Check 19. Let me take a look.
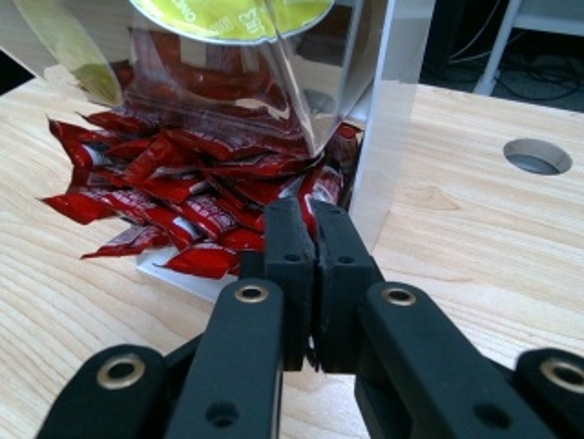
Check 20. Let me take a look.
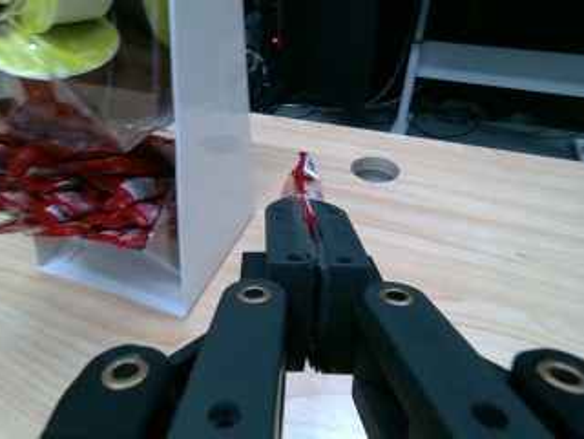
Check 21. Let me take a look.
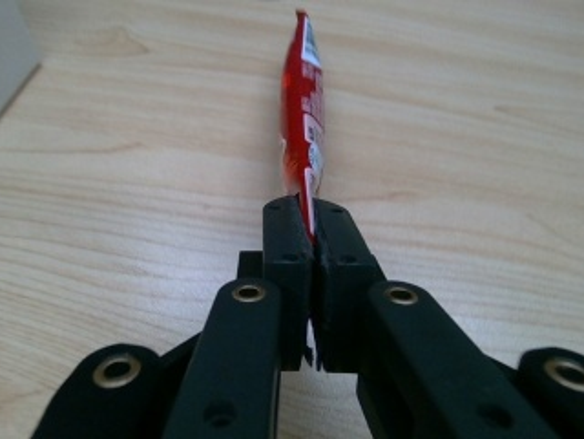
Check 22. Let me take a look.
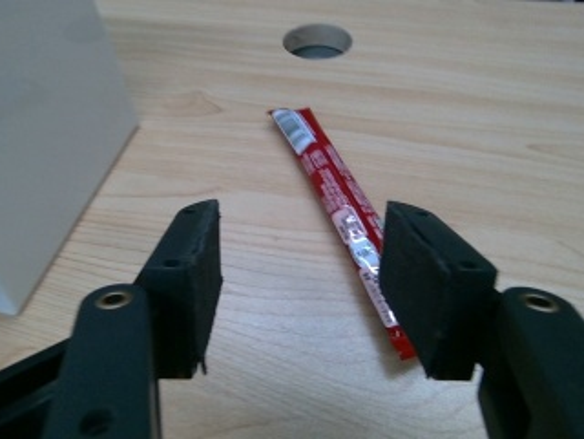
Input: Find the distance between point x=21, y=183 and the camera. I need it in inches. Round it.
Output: 6 inches.
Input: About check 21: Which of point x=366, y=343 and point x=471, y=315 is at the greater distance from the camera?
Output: Point x=471, y=315.
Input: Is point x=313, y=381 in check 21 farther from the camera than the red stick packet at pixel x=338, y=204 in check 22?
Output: No.
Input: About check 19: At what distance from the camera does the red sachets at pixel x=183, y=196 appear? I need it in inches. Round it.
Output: 6 inches.
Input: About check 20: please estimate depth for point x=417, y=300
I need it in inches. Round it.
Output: 3 inches.
